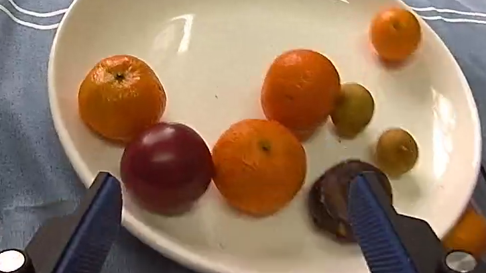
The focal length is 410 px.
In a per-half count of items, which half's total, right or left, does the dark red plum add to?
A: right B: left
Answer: B: left
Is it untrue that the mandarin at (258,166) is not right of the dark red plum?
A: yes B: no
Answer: A: yes
